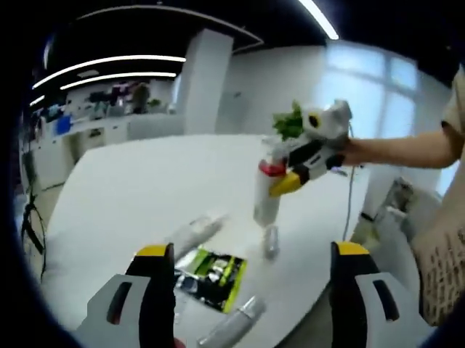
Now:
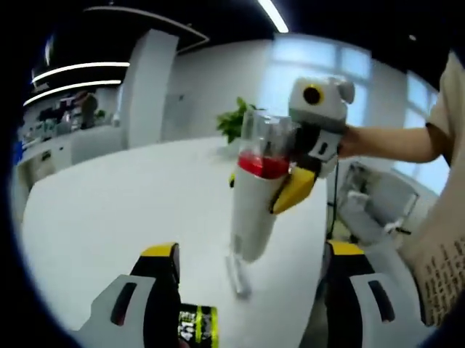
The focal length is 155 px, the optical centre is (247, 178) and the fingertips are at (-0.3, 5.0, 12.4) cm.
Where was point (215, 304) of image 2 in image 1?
[245, 258]
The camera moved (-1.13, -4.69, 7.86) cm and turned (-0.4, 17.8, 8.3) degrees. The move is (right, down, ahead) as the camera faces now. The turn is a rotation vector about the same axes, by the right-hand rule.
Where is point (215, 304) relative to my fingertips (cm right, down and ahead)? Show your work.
Match in image 1: (245, 258)
Lens distortion: too large to triangulate
Depth by eye ~ 18.9 cm
Right of the camera ~ -5.3 cm
Down from the camera ~ 20.9 cm
From the fingertips = (right, down, depth) - fingertips = (-5.3, 20.9, 18.9) - (-0.3, 5.0, 12.4) = (-5.0, 15.9, 6.5) cm
If I closed now, would that point be between the fingertips? no
